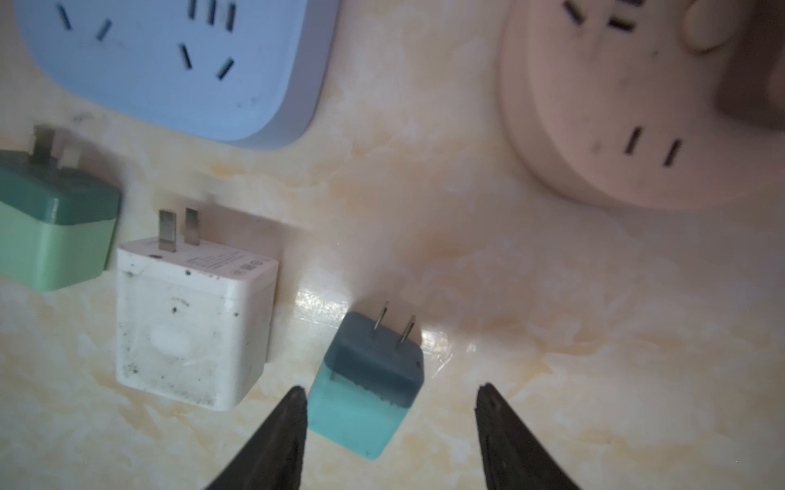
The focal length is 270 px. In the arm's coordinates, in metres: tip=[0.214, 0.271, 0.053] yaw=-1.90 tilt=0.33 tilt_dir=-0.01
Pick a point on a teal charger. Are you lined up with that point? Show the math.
Teal charger: pixel (365, 394)
Where the gripper would land: (391, 375)
Offset right in the image ≈ -0.010 m
Offset up in the image ≈ -0.008 m
Image right, in the arm's axes = (cos(yaw), sin(yaw)) = (cos(-1.90), sin(-1.90)) = (-0.323, -0.946)
Image up, in the arm's axes = (-sin(yaw), cos(yaw)) = (0.946, -0.323)
Move = offset right × image right + offset up × image up = -0.010 × (-0.323, -0.946) + (-0.008) × (0.946, -0.323) = (-0.004, 0.012) m
New position = tip + move = (0.214, 0.271) + (-0.004, 0.012) = (0.210, 0.283) m
Length of the move = √((-0.004)² + 0.012²) = 0.013 m
Lined up (within 0.02 m)? 0.013 < 0.02, so yes
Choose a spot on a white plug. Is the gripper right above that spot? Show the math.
White plug: pixel (191, 327)
Where the gripper would land: (391, 375)
Offset right in the image ≈ -0.076 m
Offset up in the image ≈ 0.019 m
Image right, in the arm's axes = (cos(yaw), sin(yaw)) = (cos(-1.90), sin(-1.90)) = (-0.323, -0.946)
Image up, in the arm's axes = (-sin(yaw), cos(yaw)) = (0.946, -0.323)
Move = offset right × image right + offset up × image up = -0.076 × (-0.323, -0.946) + 0.019 × (0.946, -0.323) = (0.043, 0.066) m
New position = tip + move = (0.214, 0.271) + (0.043, 0.066) = (0.257, 0.337) m
Length of the move = √(0.043² + 0.066²) = 0.079 m
Lined up (within 0.02 m)? 0.079 ≥ 0.02, so no
